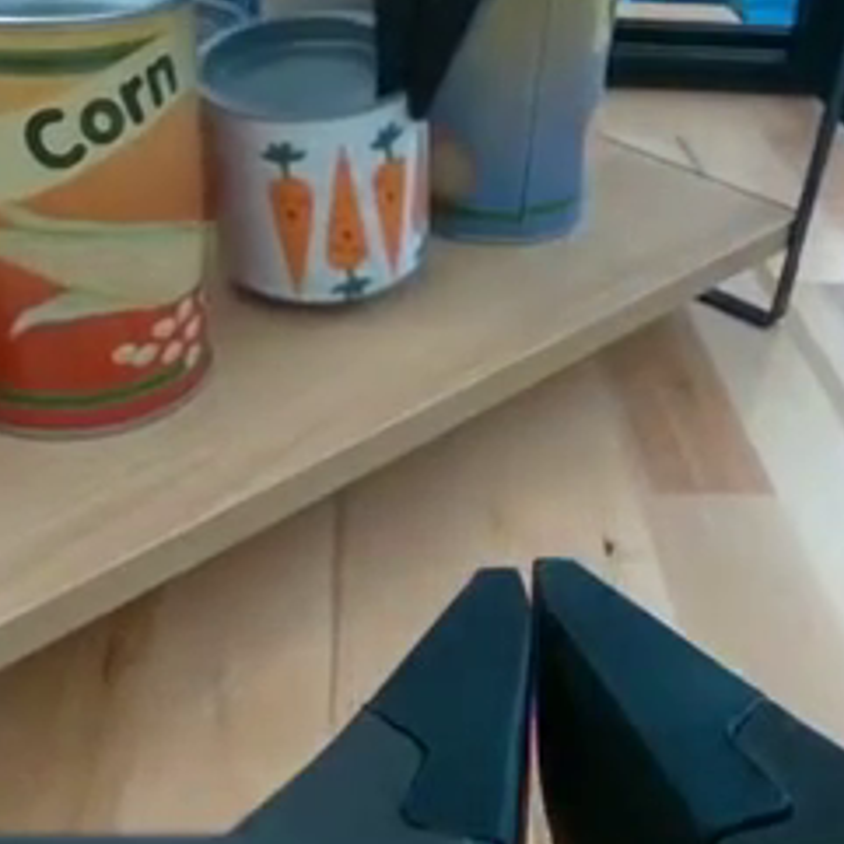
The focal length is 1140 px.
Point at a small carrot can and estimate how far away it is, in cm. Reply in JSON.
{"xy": [327, 162], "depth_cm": 29.5}
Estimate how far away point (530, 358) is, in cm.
31.6
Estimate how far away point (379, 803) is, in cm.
6.2
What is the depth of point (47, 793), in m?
0.240
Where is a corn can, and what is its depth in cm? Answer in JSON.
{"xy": [47, 180], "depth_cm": 23.4}
